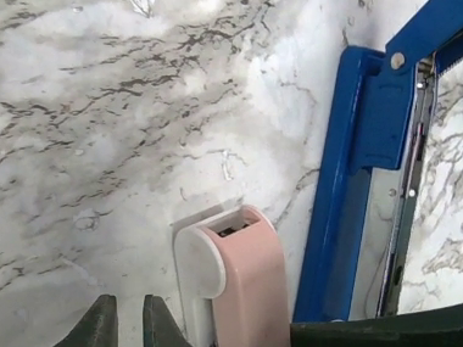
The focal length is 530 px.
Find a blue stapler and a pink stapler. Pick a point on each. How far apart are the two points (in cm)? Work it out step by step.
Blue stapler: pixel (381, 106), depth ≈ 20.8 cm
Pink stapler: pixel (228, 251), depth ≈ 16.7 cm
Difference across the image ≈ 8.7 cm
Depth difference = 20.8 - 16.7 = 4.1 cm
Distance = √(difference across the image² + depth difference²) = √(8.7² + 4.1²) = 9.6 cm
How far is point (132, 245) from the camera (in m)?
0.179
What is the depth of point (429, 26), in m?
0.189
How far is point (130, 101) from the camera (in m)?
0.165
